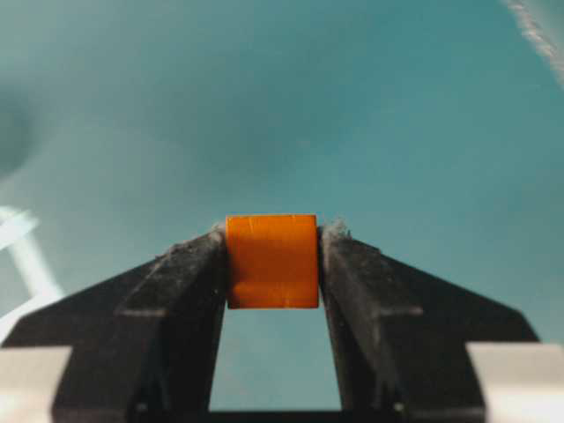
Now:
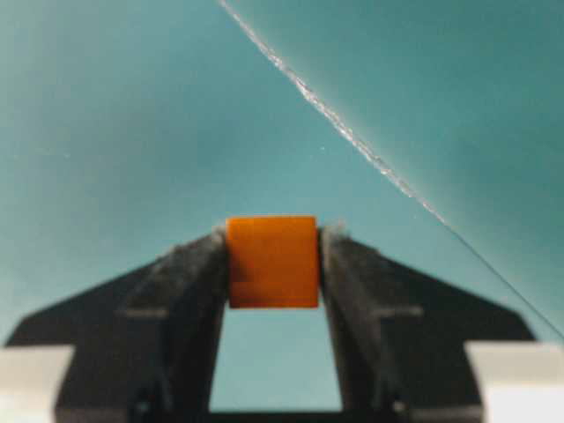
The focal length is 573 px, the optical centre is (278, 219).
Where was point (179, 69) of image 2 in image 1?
out of view
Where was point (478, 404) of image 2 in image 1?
on the gripper
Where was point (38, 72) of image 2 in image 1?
out of view
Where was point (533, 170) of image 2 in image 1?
out of view
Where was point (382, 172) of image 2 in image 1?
out of view
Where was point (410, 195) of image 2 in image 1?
out of view
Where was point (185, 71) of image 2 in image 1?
out of view
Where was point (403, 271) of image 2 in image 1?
on the gripper
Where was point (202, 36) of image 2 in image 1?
out of view
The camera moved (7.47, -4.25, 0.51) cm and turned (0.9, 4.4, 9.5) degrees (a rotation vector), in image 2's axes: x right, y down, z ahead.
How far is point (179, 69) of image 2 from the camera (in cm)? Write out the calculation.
Same point in image 1: out of view, so can't triangulate
Depth by eye ≈ 31.6 cm
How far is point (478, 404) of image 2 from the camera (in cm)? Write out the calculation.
Same point in image 1: it moves with the camera, so can't triangulate
Depth by eye ≈ 7.7 cm
